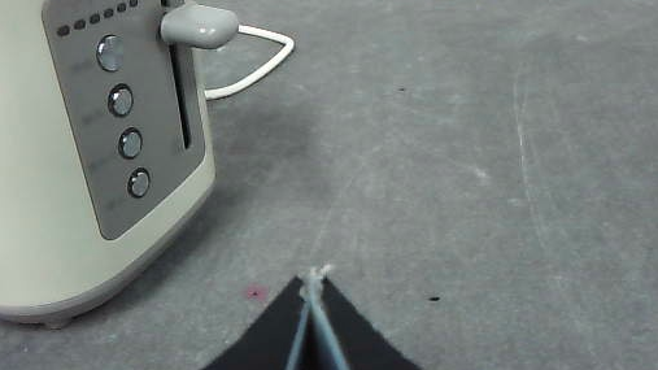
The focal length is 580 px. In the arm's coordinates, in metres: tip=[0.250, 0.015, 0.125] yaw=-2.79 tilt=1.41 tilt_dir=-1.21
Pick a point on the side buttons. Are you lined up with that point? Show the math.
Side buttons: at (121, 100)
Spot straight below the gripper: below the image
Gap right in the image: about -0.083 m
Gap up in the image: about 0.124 m
Image right, in the arm's axes = (cos(yaw), sin(yaw)) = (cos(-2.79), sin(-2.79)) = (-0.939, -0.344)
Image up, in the arm's axes = (-sin(yaw), cos(yaw)) = (0.344, -0.939)
Move = gap right * image right + gap up * image up = -0.083 * (-0.939, -0.344) + 0.124 * (0.344, -0.939) = (0.121, -0.088) m
New position = tip + move = (0.250, 0.015) + (0.121, -0.088) = (0.371, -0.073) m
Length of the move = sqrt(0.121^2 + (-0.088)^2) = 0.150 m
Lined up (within 0.02 m)? 0.150 >= 0.02, so no
